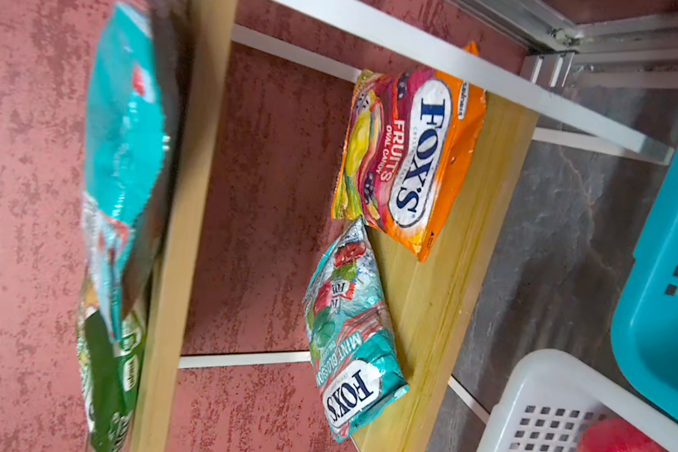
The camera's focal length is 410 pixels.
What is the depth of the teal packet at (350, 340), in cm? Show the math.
Real size ≈ 14.2 cm
Endpoints: (327, 251), (372, 420)
Size in pixels = √((372 − 327)² + (420 − 251)²) = 175 px
Depth = focal length × real size ÷ size in pixels = 410 × 14.2 ÷ 175 = 33.3 cm
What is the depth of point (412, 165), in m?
0.293
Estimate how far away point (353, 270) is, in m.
0.333
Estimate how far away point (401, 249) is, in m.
0.332
